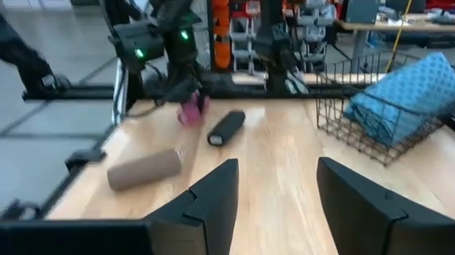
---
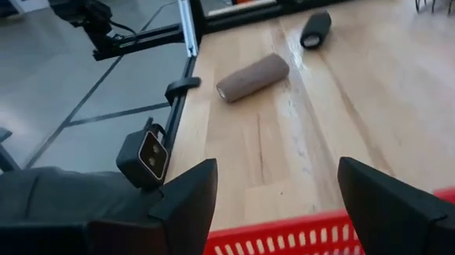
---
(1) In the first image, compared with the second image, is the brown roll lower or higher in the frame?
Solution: Lower.
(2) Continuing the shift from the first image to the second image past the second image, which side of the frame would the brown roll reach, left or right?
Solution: Right.
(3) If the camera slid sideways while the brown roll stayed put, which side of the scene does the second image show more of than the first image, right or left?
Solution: Left.
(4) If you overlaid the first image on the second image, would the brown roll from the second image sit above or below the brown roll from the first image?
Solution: Above.
